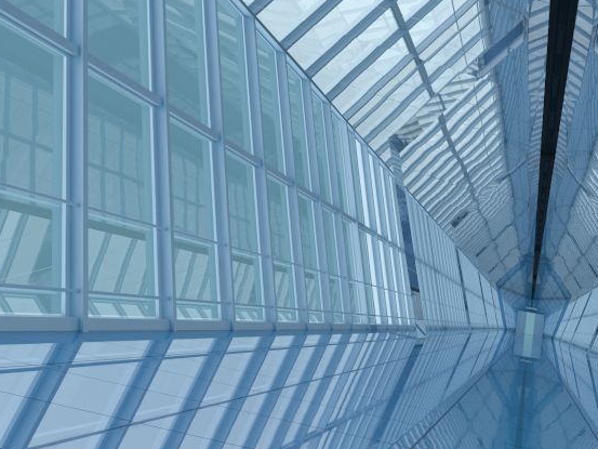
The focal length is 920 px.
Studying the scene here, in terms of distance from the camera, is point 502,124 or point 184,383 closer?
point 184,383

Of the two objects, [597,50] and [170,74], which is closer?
[597,50]

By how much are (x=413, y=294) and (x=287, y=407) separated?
1696cm

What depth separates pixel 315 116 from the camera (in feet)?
114

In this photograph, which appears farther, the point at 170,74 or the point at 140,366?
the point at 170,74

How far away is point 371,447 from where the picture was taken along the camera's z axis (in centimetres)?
458

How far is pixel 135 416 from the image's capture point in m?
4.25

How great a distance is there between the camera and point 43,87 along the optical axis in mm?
37471

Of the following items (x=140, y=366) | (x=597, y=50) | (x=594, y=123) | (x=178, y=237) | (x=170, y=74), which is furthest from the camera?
(x=170, y=74)

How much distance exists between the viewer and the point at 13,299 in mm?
35119

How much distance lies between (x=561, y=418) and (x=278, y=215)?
72.7 ft

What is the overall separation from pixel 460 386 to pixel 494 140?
842cm

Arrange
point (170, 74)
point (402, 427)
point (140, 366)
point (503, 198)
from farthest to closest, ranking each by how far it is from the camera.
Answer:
1. point (170, 74)
2. point (503, 198)
3. point (140, 366)
4. point (402, 427)

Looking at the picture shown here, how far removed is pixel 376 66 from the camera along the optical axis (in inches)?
568

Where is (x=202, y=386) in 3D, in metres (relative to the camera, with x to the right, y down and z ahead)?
(-0.54, 0.87, 5.67)

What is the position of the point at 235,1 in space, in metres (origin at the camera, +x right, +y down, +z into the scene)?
(-0.98, -3.27, 13.48)

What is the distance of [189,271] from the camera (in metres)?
29.0

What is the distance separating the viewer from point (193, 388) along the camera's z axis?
18.0 feet

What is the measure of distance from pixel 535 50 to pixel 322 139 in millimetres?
24801

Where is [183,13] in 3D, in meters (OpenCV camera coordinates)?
(-4.63, -8.15, 35.70)

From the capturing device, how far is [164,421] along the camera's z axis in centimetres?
425

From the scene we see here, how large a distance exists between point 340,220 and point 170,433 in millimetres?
15776

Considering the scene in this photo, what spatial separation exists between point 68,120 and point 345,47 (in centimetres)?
671
